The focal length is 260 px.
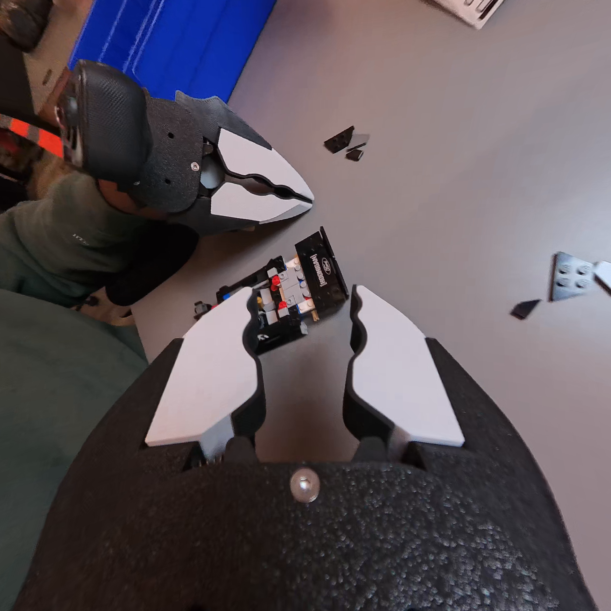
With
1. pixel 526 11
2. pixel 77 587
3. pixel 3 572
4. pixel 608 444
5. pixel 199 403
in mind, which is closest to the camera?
pixel 77 587

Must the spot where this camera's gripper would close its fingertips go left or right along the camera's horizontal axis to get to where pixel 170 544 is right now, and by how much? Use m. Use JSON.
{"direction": "left", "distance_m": 0.022}

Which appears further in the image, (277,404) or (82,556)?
(277,404)

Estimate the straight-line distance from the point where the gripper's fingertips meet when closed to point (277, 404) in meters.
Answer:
0.13

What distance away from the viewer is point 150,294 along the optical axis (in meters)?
0.35

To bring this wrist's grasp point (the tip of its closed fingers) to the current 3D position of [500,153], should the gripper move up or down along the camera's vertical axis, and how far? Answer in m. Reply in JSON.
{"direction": "up", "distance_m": 0.100}

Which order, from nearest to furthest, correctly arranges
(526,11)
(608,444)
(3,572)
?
(608,444) → (3,572) → (526,11)

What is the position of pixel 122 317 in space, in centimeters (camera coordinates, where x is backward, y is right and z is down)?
(-45.6, -32.4, 2.1)

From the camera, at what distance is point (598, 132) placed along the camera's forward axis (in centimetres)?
16.0

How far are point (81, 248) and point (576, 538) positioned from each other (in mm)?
467

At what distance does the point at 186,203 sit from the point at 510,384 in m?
0.26

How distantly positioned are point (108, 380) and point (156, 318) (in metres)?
0.09

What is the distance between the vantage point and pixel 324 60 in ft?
0.90

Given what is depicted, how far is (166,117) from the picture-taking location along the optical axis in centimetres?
17.6

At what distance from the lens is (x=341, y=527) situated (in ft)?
0.14

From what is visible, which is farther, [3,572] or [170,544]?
[3,572]

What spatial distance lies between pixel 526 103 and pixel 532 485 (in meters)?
0.24

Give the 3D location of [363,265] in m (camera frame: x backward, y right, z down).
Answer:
(-0.215, 0.049, -0.033)

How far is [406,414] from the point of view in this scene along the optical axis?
0.218ft

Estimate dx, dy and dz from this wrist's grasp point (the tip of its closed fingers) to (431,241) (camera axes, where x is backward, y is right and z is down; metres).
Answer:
(-0.050, 0.095, -0.040)

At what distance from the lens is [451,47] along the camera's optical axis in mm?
212

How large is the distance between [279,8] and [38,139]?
2123 mm

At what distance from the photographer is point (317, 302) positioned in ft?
0.66

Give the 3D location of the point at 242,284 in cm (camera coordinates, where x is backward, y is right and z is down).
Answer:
(-24.3, -6.0, -2.0)

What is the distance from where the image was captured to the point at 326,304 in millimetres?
196

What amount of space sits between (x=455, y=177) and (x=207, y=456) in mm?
232

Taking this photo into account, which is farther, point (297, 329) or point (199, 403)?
point (297, 329)
